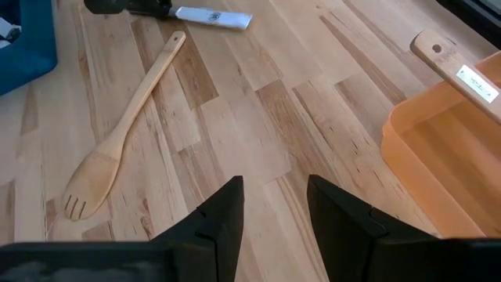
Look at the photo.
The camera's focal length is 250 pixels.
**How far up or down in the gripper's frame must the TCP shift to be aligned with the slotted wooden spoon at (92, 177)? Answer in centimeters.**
down 10.2 centimetres

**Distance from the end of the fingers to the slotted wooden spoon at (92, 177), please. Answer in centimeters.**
30.6 centimetres

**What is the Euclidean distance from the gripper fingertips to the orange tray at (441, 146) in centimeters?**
24.1 centimetres

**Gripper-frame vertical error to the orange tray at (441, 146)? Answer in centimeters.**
down 4.3 centimetres

